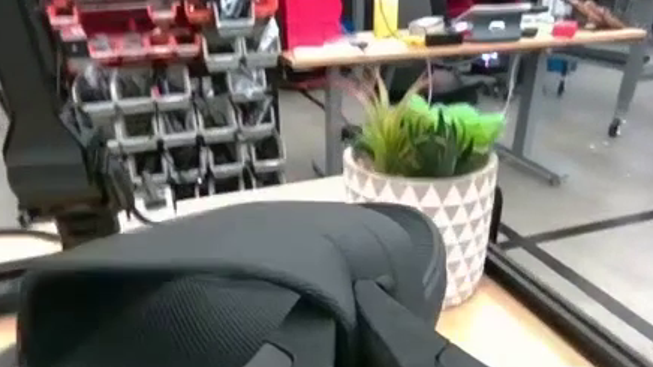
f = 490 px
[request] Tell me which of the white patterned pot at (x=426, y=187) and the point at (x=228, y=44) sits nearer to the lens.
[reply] It looks like the white patterned pot at (x=426, y=187) is nearer.
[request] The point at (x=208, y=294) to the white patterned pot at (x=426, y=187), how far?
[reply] That's roughly 28.5 cm.
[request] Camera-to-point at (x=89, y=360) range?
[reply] Around 10.1 cm.
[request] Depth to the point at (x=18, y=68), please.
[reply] The depth is 34.9 cm.
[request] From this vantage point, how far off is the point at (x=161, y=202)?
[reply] Around 58.0 cm.
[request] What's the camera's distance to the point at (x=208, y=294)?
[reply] Its depth is about 10.9 cm.
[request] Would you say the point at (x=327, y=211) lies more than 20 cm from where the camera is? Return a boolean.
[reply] false
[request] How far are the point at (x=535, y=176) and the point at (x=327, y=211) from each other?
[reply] roughly 298.0 cm
